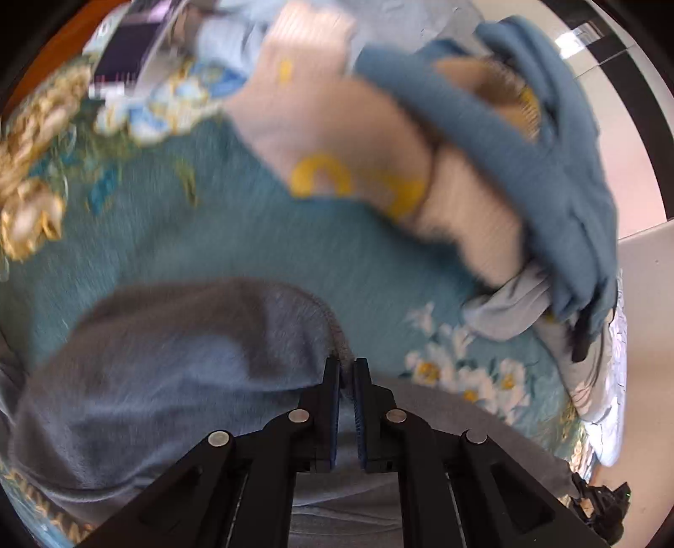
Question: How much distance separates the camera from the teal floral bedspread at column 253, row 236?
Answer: 179 millimeters.

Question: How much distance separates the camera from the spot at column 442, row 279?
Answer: 241 millimeters.

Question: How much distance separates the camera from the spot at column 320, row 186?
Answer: 197 millimeters.

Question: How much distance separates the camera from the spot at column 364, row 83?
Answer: 135 millimeters.

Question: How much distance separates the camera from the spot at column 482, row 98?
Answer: 138 millimeters.

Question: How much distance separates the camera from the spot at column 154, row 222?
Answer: 151 millimeters.

